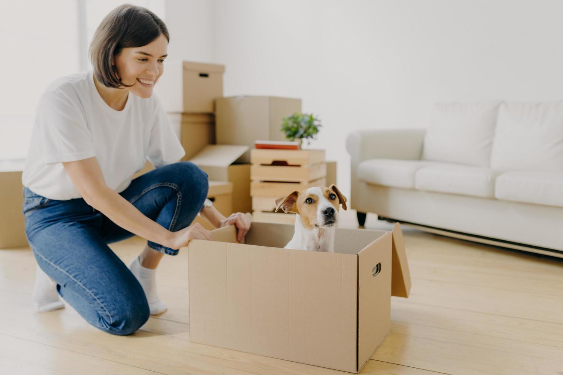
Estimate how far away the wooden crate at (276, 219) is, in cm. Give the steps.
Endpoints: (252, 216), (295, 219)
Real size: about 28.5 cm
Apparent size = sqrt((295 - 252)^2 + (219 - 216)^2) = 43 px
Focal length: about 500 px
Distance from the camera = focal length * real size / apparent size = 500 * 28.5 / 43 = 331.4 cm
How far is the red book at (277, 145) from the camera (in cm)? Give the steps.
Endpoints: (254, 144), (300, 146)
Real size: about 29.2 cm
Apparent size = sqrt((300 - 254)^2 + (146 - 144)^2) = 46 px
Distance from the camera = focal length * real size / apparent size = 500 * 29.2 / 46 = 317.4 cm
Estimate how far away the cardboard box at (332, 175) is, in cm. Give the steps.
Endpoints: (329, 161), (328, 186)
Real size: about 18.4 cm
Apparent size = sqrt((329 - 328)^2 + (186 - 161)^2) = 25 px
Distance from the camera = focal length * real size / apparent size = 500 * 18.4 / 25 = 368.0 cm
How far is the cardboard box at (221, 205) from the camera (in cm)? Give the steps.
Endpoints: (225, 181), (209, 229)
Real size: about 31.4 cm
Apparent size = sqrt((225 - 209)^2 + (229 - 181)^2) = 51 px
Distance from the camera = focal length * real size / apparent size = 500 * 31.4 / 51 = 307.8 cm
